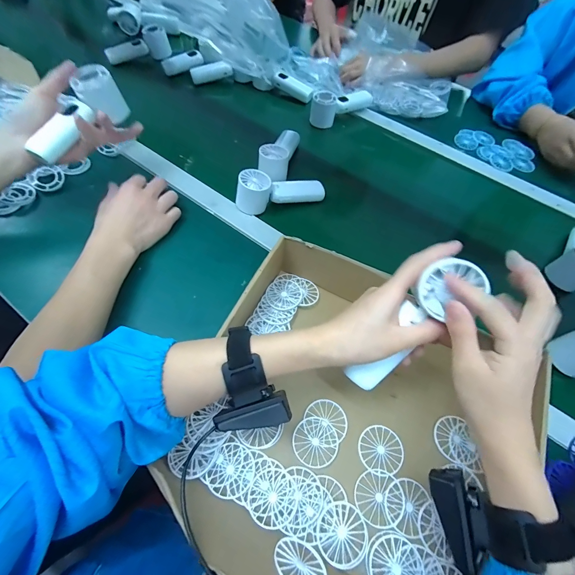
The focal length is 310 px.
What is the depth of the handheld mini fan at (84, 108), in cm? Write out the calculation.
Opposite edges: (24, 148), (119, 89)
Physical span ~ 15.7 cm
Span in pixels = sqrt((119 - 24)**2 + (148 - 89)**2) = 112 px
Depth = focal length * physical span / span in pixels = 310 * 15.7 / 112 = 43.5 cm
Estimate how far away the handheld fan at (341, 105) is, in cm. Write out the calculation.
Opposite edges: (310, 105), (371, 104)
Physical span ~ 14.1 cm
Span in pixels = sqrt((371 - 310)**2 + (105 - 104)**2) = 61 px
Depth = focal length * physical span / span in pixels = 310 * 14.1 / 61 = 71.7 cm
